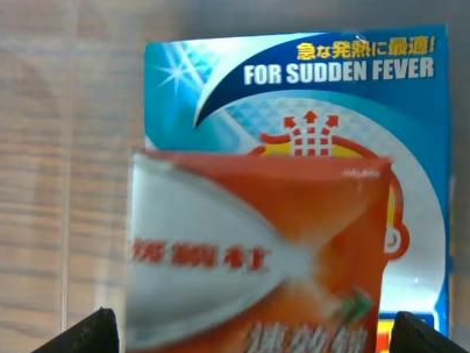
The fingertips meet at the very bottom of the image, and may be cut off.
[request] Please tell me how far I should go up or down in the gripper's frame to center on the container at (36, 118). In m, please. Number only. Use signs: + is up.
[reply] +0.037
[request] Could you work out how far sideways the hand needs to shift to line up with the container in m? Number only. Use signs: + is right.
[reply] -0.096
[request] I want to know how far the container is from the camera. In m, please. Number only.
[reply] 0.165
